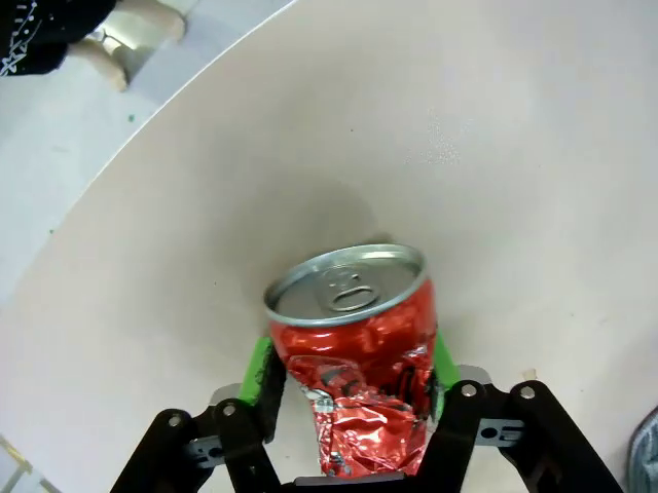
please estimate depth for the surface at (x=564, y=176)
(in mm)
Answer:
The z-distance from the camera to the surface at (x=564, y=176) is 126 millimetres.
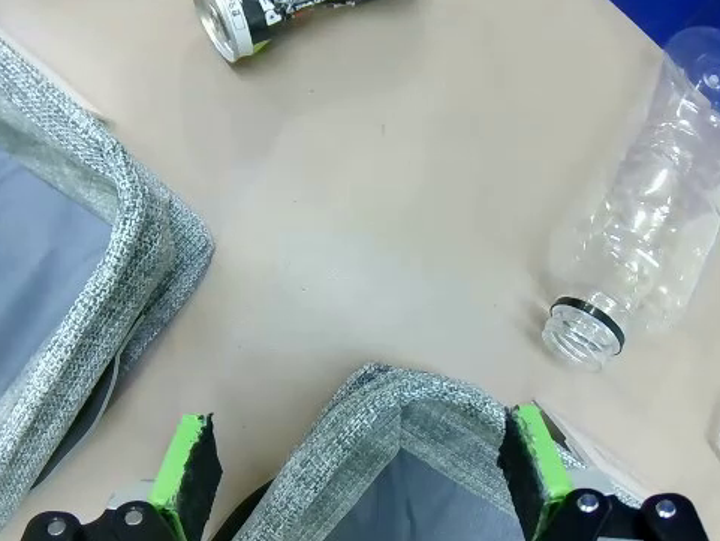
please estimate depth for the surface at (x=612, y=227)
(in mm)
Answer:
The z-distance from the camera to the surface at (x=612, y=227) is 281 millimetres.
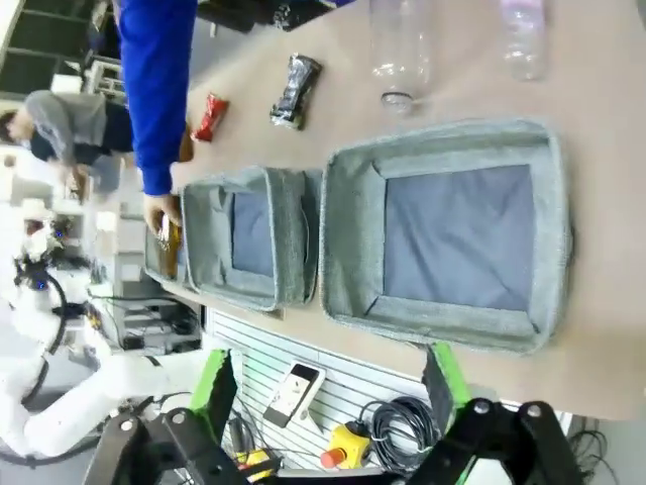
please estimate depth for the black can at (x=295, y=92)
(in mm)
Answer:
The z-distance from the camera to the black can at (x=295, y=92) is 575 millimetres.
